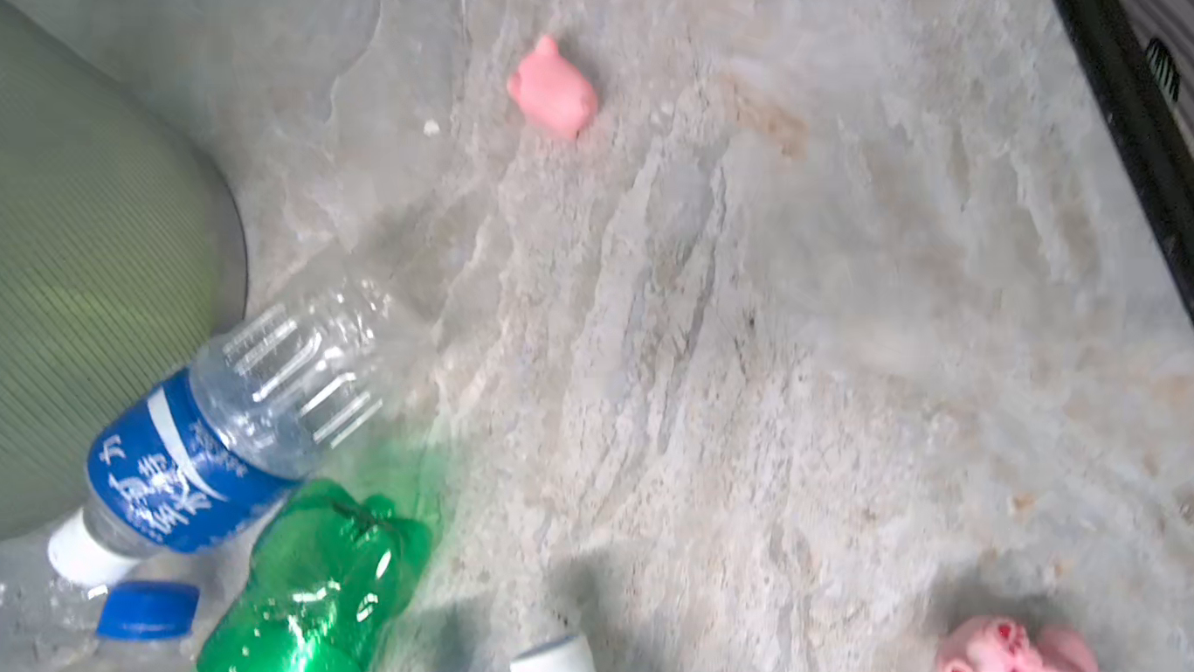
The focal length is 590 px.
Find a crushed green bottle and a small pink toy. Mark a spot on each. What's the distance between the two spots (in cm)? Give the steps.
Crushed green bottle: pixel (339, 560), depth ≈ 22.0 cm
Small pink toy: pixel (548, 87), depth ≈ 27.5 cm
Offset in the image plane ≈ 20.2 cm
Depth offset = 27.5 - 22.0 = 5.5 cm
Distance = sqrt(offset in the image plane^2 + depth offset^2) = sqrt(20.2^2 + 5.5^2) = 20.9 cm
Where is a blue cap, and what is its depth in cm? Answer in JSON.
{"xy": [147, 612], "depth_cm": 23.6}
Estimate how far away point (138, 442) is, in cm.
21.8
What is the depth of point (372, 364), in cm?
22.9
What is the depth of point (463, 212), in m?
0.294
